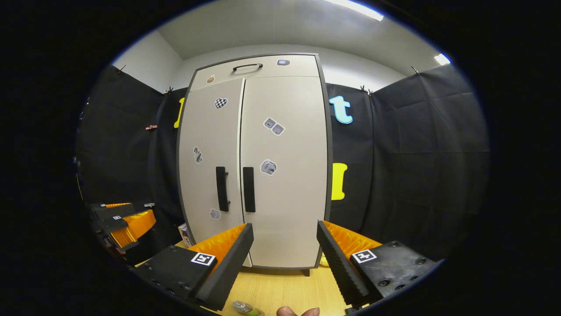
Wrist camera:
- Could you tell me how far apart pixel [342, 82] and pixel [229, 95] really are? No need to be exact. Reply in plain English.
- Estimated: 126 cm.
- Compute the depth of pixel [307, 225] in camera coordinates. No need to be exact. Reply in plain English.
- 39 cm, roughly.
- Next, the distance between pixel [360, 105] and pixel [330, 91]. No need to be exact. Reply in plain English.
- 32 cm or so.
